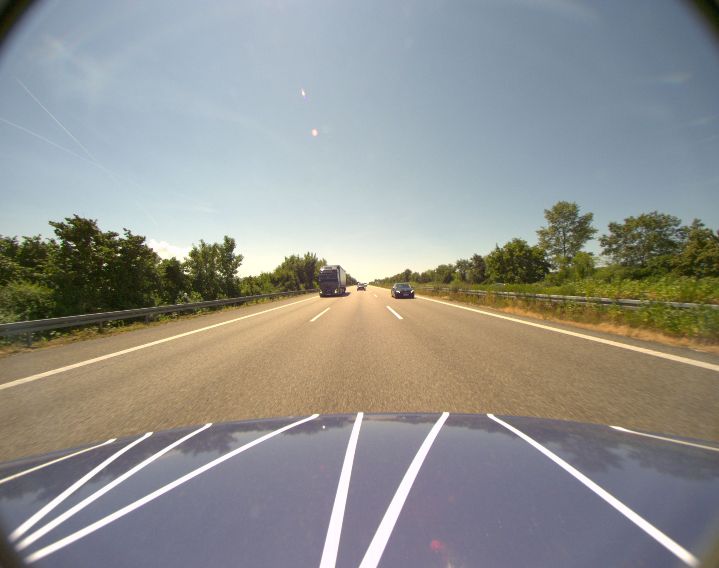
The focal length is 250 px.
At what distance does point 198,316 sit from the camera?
14.8m

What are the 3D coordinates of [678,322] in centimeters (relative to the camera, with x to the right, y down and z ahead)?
(739, 83, 589)

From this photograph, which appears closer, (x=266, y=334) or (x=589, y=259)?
(x=266, y=334)

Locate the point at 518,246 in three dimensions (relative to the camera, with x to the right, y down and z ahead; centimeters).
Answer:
(3126, -794, 5000)

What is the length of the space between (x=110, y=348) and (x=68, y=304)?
6.29m

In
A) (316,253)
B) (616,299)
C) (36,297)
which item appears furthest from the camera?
(316,253)

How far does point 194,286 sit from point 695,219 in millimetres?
48961

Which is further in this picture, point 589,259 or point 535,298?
point 589,259

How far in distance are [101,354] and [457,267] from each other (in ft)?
256

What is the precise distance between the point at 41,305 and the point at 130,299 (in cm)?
399

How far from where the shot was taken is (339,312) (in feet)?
47.1

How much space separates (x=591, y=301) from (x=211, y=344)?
41.1ft

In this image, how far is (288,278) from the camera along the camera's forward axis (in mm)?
42965

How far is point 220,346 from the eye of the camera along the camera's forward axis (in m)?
7.14

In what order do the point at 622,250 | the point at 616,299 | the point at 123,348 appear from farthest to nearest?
1. the point at 622,250
2. the point at 616,299
3. the point at 123,348

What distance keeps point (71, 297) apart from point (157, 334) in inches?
208

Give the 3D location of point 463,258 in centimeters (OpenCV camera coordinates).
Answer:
(3062, -848, 7535)

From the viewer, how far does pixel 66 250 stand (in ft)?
41.8

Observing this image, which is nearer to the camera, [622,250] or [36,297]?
[36,297]

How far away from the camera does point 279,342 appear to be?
24.1 feet

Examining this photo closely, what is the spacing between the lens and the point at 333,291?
30.8 metres

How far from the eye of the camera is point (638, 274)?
27505mm

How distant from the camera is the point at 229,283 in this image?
2466cm
